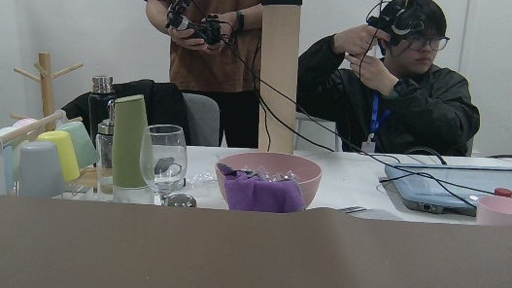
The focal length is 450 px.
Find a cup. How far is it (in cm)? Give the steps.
Location: (61, 138)
Endpoints: (50, 132), (79, 175)
Apparent size = sqrt((79 - 50)^2 + (175 - 132)^2) = 52 px
True size ≈ 9.6 cm
Depth = focal length * true size / apparent size = 450 * 9.6 / 52 = 83.1 cm
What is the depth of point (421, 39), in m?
1.29
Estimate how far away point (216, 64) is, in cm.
159.3
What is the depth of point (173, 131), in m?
0.72
